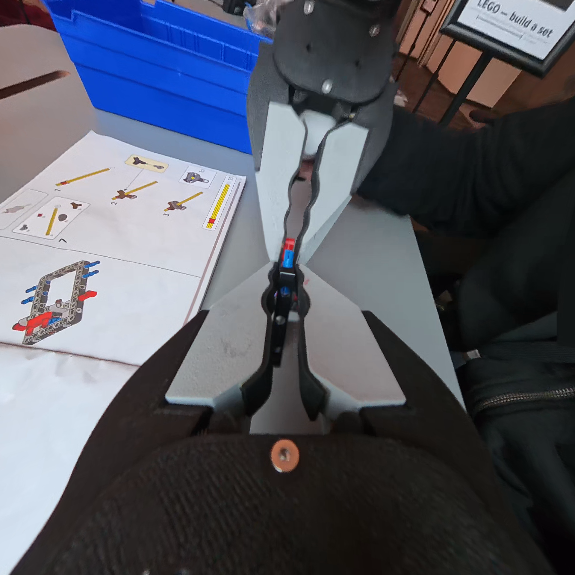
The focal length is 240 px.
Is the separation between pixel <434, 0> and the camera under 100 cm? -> No
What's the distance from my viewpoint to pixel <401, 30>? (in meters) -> Roughly 4.422 m
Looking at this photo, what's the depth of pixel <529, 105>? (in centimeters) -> Roughly 348.3 cm
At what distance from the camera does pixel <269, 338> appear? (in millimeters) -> Roughly 83 mm
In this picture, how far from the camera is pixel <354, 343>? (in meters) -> Roughly 0.081 m
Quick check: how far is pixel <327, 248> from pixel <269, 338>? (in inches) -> Roughly 8.9 in
